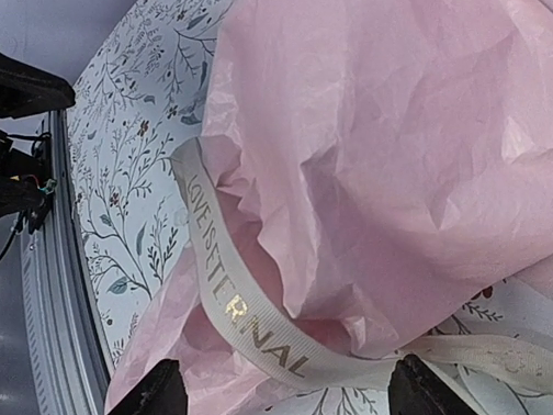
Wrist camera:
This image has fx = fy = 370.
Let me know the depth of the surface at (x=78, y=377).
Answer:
29.5 centimetres
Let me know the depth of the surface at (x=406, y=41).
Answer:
8.1 centimetres
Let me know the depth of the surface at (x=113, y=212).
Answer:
33.8 centimetres
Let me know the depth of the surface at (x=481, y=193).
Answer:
9.0 centimetres
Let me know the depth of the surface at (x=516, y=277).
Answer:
13.4 centimetres
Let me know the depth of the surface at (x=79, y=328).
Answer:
31.7 centimetres
